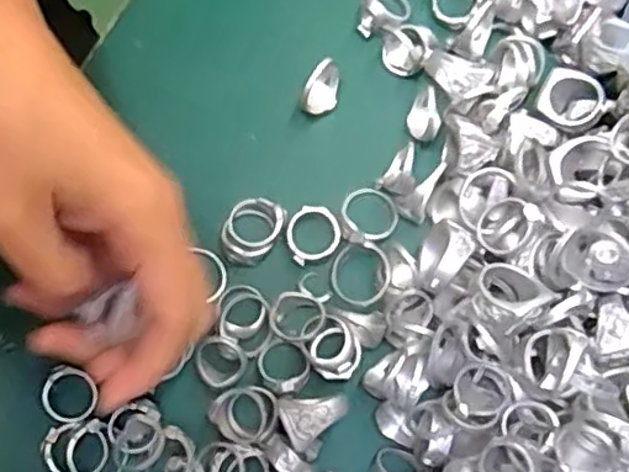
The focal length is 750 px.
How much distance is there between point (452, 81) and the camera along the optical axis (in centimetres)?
30.6

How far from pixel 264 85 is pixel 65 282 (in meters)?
0.136

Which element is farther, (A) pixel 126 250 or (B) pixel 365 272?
(B) pixel 365 272

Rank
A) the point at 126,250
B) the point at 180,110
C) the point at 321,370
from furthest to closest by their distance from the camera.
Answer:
the point at 180,110
the point at 321,370
the point at 126,250

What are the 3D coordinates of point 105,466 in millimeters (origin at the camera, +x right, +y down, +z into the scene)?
(-82, 90, 283)

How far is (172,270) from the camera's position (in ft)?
0.758

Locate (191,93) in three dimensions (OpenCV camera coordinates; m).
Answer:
(-0.053, -0.061, 0.324)

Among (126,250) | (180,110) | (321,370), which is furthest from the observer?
(180,110)

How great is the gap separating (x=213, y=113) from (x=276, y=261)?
70 millimetres

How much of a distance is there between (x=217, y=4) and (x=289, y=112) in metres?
0.057

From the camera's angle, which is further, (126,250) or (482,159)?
(482,159)

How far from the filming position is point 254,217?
310 millimetres

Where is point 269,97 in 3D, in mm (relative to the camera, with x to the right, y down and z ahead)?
(-20, -59, 328)

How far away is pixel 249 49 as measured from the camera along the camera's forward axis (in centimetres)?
33.1

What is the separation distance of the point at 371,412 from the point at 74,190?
147 mm

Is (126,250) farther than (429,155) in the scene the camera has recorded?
No

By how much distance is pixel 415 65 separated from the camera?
0.326 meters

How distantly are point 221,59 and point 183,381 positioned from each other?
0.140m

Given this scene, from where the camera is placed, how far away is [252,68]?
1.085 feet

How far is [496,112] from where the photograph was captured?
1.002ft

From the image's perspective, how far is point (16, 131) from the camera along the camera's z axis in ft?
0.701

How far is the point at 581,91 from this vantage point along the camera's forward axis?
0.310 meters

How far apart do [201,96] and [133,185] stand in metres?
0.112
